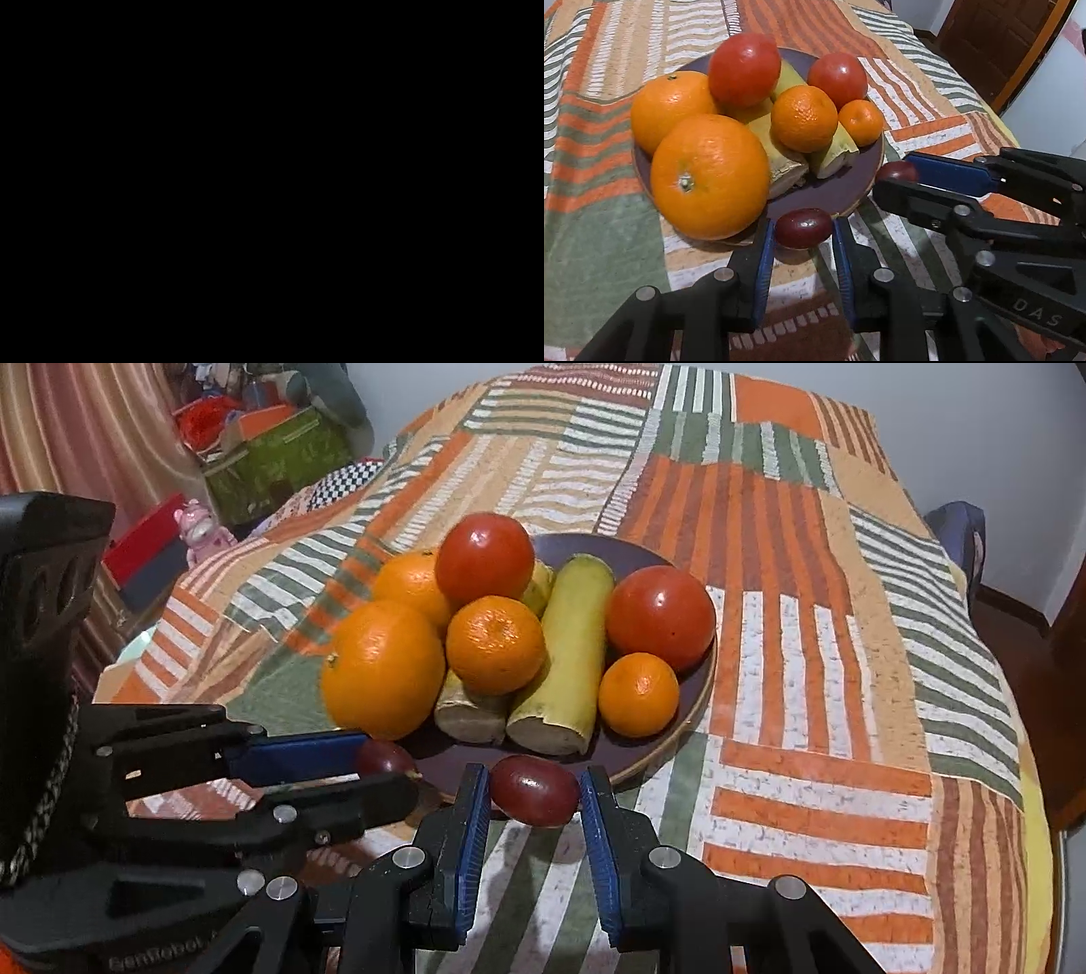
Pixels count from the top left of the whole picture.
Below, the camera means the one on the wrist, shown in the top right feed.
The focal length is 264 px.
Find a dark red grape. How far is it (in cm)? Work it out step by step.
Position in the image: (804, 227)
Endpoints: (800, 208), (805, 248)
Span in the image = sqrt((805 - 800)^2 + (248 - 208)^2) = 40 px
Real span: about 1.9 cm
Depth = focal length * real span / span in the image = 264 * 1.9 / 40 = 12.5 cm
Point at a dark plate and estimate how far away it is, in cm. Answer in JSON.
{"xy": [826, 190], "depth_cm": 17.3}
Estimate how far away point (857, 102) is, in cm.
18.7
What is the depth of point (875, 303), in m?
0.069
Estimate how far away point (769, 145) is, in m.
0.152
